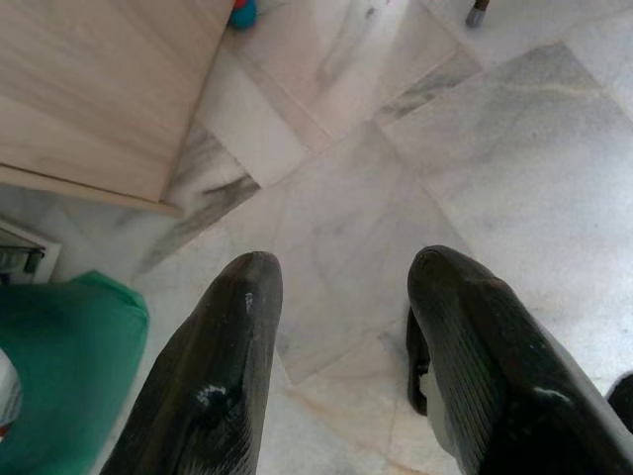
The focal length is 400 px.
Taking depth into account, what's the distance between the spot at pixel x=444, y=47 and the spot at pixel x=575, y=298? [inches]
19 inches
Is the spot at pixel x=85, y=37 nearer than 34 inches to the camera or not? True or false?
True
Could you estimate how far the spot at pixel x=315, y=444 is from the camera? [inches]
27 inches
